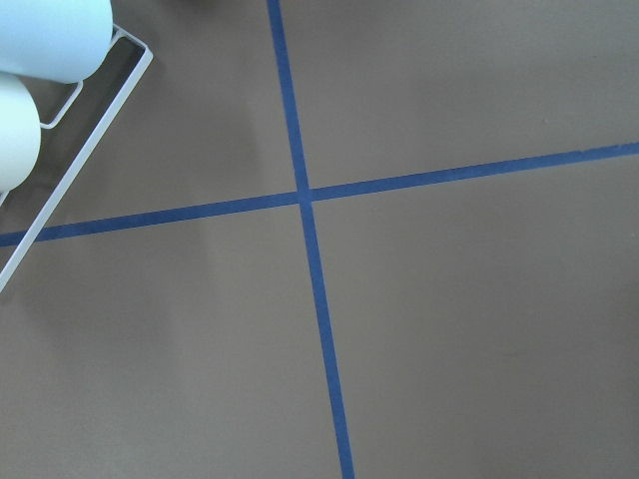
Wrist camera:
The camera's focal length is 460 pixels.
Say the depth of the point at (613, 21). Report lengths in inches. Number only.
14.6
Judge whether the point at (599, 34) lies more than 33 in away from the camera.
no
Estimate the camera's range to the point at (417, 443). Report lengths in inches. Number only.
14.5
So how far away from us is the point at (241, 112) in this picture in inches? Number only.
13.8
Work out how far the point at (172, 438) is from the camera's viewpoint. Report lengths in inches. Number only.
14.0
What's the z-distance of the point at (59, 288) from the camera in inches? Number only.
13.6
